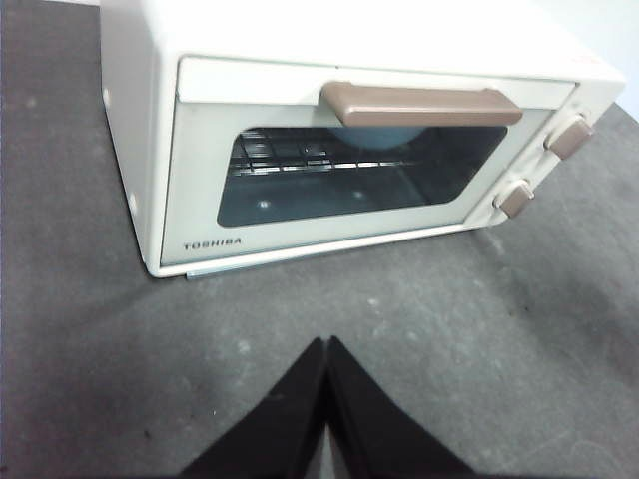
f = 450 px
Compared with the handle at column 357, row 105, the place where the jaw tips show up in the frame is lower.
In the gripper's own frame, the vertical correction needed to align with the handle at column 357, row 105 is 54 mm up.
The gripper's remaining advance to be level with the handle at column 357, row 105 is 136 mm.
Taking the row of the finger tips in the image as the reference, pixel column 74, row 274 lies above it.
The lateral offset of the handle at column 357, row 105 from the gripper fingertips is 15 mm to the right.
